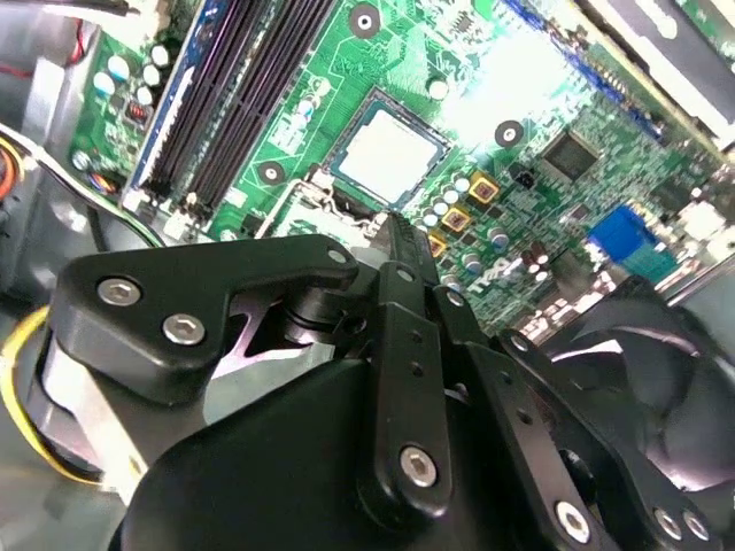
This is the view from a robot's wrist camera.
the cpu at pixel (392,156) range from camera - 194 mm.
Distance (the point at (612,346), the cpu at pixel (392,156)) - 122 mm.
true distance the point at (133,115) to the point at (623,76) - 177 mm.
